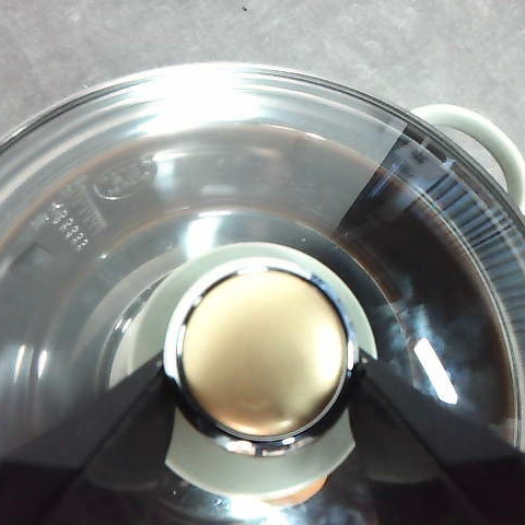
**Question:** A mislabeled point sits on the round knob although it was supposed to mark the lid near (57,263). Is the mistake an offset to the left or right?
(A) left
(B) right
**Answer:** B

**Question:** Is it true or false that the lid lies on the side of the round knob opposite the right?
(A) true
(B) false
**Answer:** A

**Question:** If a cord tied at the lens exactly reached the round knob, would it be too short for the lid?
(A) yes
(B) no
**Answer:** A

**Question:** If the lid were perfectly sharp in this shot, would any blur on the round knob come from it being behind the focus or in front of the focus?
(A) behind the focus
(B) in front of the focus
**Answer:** B

